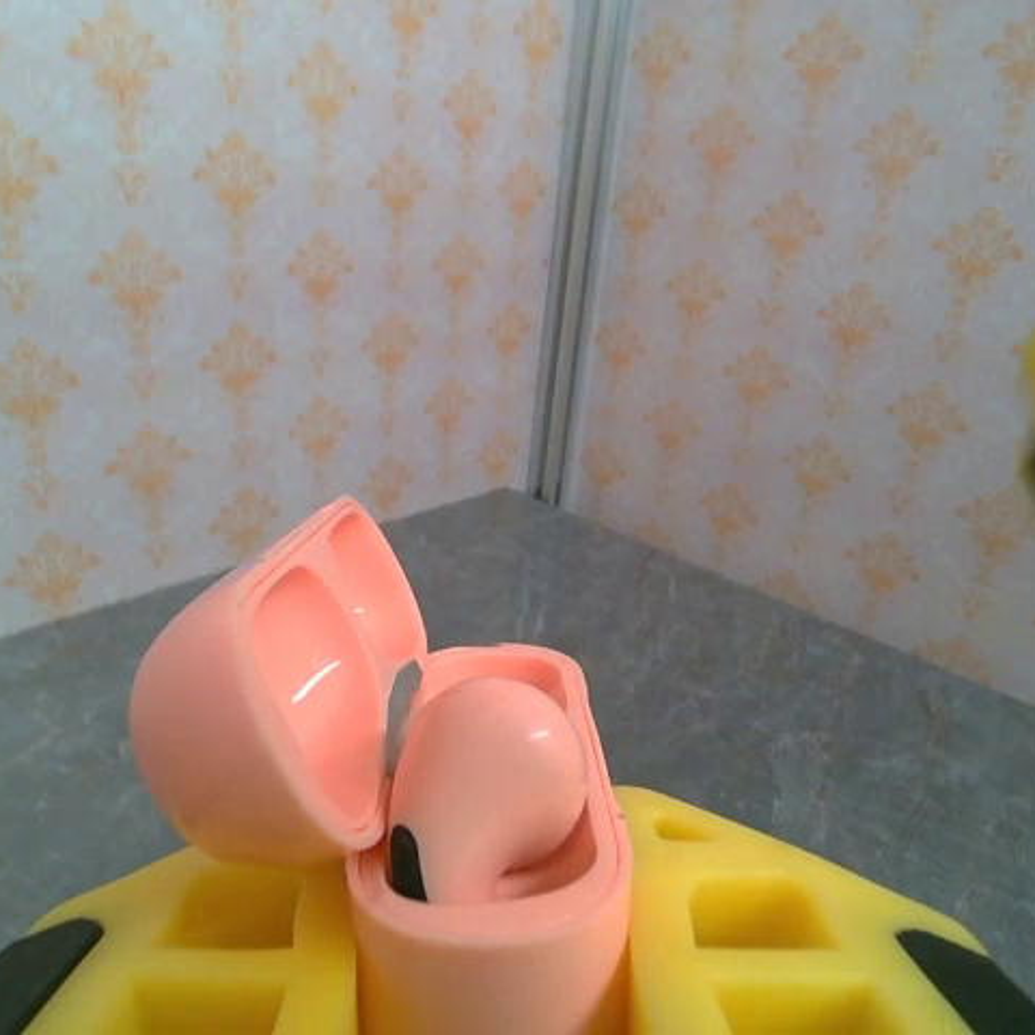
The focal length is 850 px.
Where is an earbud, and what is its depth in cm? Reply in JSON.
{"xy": [488, 792], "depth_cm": 6.2}
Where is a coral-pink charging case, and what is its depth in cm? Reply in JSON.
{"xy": [264, 684], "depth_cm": 5.2}
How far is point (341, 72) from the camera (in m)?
0.590
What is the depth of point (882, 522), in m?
0.676
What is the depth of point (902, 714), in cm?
54.7
